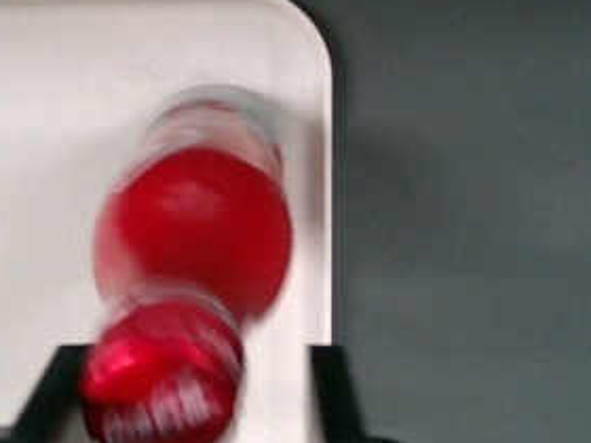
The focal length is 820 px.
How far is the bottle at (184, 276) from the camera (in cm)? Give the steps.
True size ~ 4.4 cm
Endpoints: (93, 268), (282, 286)
Apparent size = sqrt((282 - 93)**2 + (286 - 268)**2) = 190 px
Distance from the camera = focal length * true size / apparent size = 820 * 4.4 / 190 = 19.0 cm
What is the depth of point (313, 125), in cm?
30.8
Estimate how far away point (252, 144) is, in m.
0.23
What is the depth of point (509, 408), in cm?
31.9
